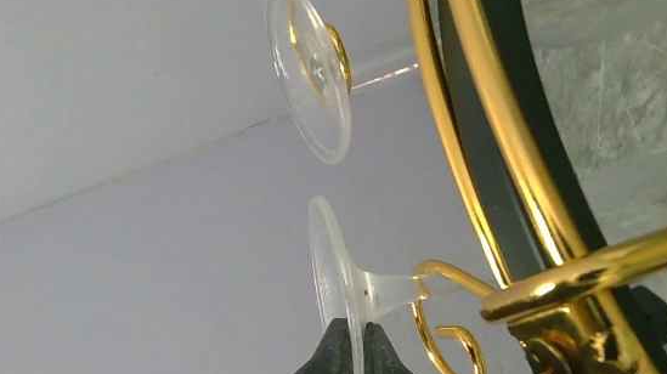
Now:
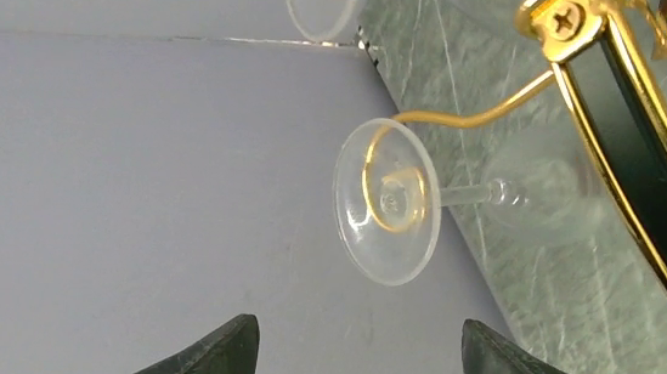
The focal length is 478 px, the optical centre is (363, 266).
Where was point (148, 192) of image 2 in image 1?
[252, 297]
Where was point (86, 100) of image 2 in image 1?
[184, 222]
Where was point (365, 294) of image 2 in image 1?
[490, 348]
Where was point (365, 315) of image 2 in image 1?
[494, 373]
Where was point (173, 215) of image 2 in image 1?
[278, 315]
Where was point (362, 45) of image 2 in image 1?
hidden
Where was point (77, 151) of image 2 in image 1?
[185, 275]
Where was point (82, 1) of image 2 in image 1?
[159, 134]
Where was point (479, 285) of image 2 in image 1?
hidden
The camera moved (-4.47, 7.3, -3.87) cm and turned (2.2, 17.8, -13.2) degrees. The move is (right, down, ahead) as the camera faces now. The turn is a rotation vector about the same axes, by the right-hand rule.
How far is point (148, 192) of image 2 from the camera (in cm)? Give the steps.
In image 1: (252, 297)
Lens distortion: small
Corrected for the turn = (252, 297) rotated by (-2.2, -17.8, 13.2) degrees = (71, 272)
Disparity in y = 272 - 192 = 80 px
Pixels from centre = 272 - 266 = 6 px
Depth = (focal length * move down - pixels from centre * move ahead) / disparity = (478 * 7.3 - 6 * (-3.87)) / 80 = (3489.4 - (-23.22)) / 80 = 3512.62 / 80 = 43.9 cm
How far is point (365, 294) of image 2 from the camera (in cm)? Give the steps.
In image 1: (490, 348)
Lens distortion: small
Corrected for the turn = (490, 348) rotated by (-2.2, -17.8, 13.2) degrees = (317, 374)
Disparity in y = 374 - 294 = 80 px
Pixels from centre = 374 - 266 = 108 px
Depth = (focal length * move down - pixels from centre * move ahead) / disparity = (478 * 7.3 - 108 * (-3.87)) / 80 = (3489.4 - (-417.96)) / 80 = 3907.36 / 80 = 48.8 cm
